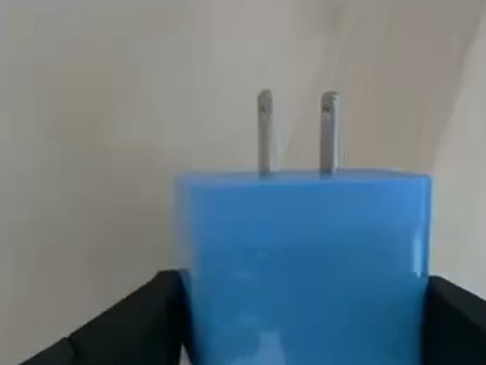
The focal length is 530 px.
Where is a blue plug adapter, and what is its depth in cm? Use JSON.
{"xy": [303, 241], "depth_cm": 9.3}
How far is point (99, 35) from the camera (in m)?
0.134
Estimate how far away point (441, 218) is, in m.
0.162
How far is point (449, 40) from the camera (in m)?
0.167
